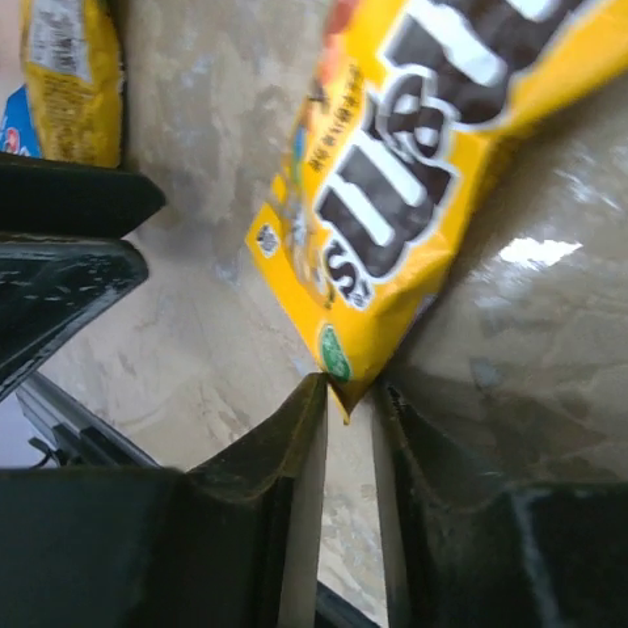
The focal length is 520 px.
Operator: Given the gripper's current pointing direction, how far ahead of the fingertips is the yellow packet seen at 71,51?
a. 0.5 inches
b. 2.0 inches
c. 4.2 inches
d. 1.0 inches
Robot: c.
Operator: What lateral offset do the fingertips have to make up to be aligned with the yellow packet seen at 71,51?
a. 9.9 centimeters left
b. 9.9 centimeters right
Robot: a.
